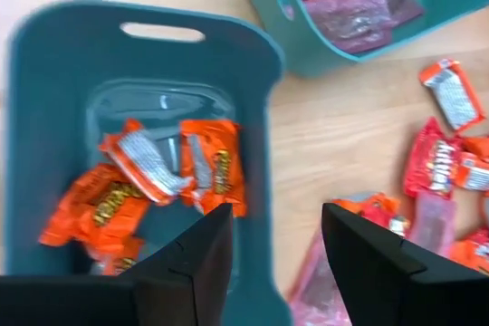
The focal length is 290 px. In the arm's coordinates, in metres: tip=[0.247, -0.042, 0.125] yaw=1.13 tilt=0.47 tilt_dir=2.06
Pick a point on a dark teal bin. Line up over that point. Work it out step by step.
Dark teal bin: at (95, 76)
Going straight down, the gripper lands at: (220, 195)
Offset right in the image ≈ -0.087 m
Offset up in the image ≈ 0.085 m
Image right, in the arm's axes = (cos(yaw), sin(yaw)) = (cos(1.13), sin(1.13)) = (0.427, 0.904)
Image up, in the arm's axes = (-sin(yaw), cos(yaw)) = (-0.904, 0.427)
Move = offset right × image right + offset up × image up = -0.087 × (0.427, 0.904) + 0.085 × (-0.904, 0.427) = (-0.114, -0.042) m
Goal = tip + move = (0.247, -0.042) + (-0.114, -0.042) = (0.133, -0.084) m
Length of the move = √((-0.114)² + (-0.042)²) = 0.121 m
Lined up already (within 0.02 m)? 0.121 ≥ 0.02, so no
